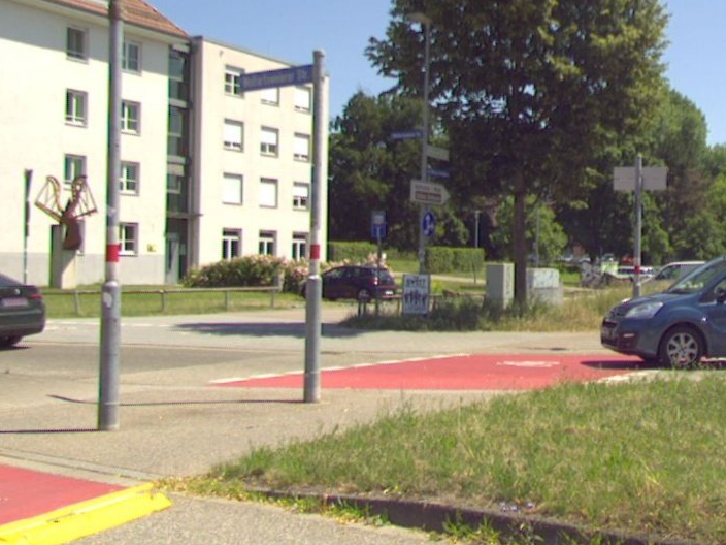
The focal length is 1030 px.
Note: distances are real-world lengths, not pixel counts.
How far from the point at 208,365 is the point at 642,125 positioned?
1309 centimetres

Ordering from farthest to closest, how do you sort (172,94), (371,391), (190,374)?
(172,94)
(190,374)
(371,391)

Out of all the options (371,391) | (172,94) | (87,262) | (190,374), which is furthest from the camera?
(172,94)

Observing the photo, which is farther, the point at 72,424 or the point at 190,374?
the point at 190,374

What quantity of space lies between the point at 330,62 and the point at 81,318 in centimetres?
796

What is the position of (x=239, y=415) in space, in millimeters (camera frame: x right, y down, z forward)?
(-1165, 1358, 10391)

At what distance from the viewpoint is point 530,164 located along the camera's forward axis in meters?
25.6

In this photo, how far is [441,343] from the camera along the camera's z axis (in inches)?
828

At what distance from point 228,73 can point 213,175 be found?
17.1ft

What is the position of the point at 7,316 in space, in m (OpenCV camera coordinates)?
(-5.35, 0.64, 16.73)

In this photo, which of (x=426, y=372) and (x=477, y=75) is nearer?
(x=426, y=372)

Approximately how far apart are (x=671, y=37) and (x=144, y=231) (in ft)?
104

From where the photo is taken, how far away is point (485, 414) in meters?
9.46

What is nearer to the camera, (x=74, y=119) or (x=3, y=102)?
(x=3, y=102)

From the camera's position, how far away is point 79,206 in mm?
46062

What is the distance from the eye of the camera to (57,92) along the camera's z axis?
44996 mm

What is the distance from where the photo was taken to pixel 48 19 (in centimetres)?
4461

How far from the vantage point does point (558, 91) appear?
907 inches

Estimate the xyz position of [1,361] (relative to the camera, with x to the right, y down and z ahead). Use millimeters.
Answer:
(-5453, 1318, 16807)

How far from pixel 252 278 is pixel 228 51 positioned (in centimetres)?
1372

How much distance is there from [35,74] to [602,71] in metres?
28.1

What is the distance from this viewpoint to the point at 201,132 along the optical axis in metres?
52.4

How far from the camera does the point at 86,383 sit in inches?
538
